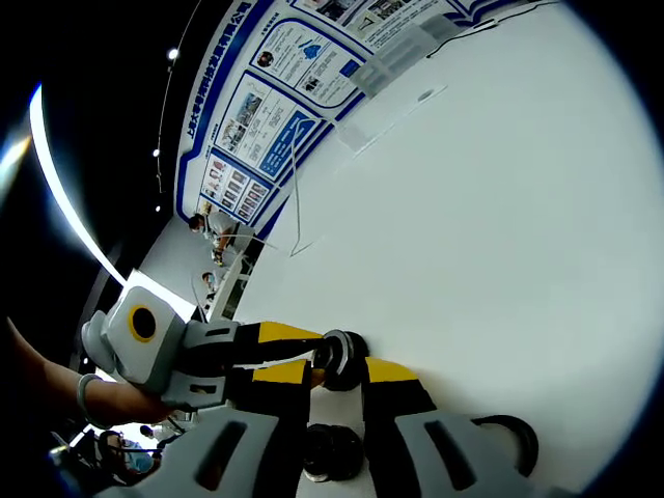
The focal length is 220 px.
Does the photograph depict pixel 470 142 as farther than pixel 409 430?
Yes

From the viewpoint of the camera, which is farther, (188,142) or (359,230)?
(188,142)

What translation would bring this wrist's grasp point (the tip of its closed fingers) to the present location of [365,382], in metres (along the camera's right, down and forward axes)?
(0.009, -0.006, -0.039)

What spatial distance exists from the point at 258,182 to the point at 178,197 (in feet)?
6.488

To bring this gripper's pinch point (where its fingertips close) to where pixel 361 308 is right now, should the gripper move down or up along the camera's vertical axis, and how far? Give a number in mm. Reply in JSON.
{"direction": "up", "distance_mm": 22}

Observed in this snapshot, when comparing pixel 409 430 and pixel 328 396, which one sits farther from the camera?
pixel 328 396

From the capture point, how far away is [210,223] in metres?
2.118

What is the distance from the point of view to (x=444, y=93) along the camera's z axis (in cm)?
24.2

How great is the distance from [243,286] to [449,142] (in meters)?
2.137

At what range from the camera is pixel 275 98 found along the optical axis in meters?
1.726

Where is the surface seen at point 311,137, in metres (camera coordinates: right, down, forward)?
(-0.257, -1.273, 2.089)

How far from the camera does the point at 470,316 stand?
9.2 cm

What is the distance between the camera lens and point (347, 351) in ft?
0.417

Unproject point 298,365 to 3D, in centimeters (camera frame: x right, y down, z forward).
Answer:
(-1.8, 5.1, 9.4)

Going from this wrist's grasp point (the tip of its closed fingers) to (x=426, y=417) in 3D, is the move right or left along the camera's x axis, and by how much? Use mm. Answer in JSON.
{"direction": "right", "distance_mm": 27}

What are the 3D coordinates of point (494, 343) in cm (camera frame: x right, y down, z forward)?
(7.0, 3.9, 7.4)

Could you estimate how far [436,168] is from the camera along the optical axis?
0.177m

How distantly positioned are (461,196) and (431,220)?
0.098ft

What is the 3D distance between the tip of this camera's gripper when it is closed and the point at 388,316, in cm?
4.0

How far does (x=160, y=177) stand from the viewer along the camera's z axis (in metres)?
2.725

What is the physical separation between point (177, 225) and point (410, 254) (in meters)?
4.920

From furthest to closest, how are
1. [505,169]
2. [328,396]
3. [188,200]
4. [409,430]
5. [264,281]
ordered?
[188,200], [264,281], [328,396], [505,169], [409,430]

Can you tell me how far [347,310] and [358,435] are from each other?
0.102m

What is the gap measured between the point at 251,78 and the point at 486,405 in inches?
99.99

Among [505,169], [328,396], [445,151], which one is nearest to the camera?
[505,169]

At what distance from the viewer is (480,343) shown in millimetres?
80

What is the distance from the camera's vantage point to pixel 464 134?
163 mm
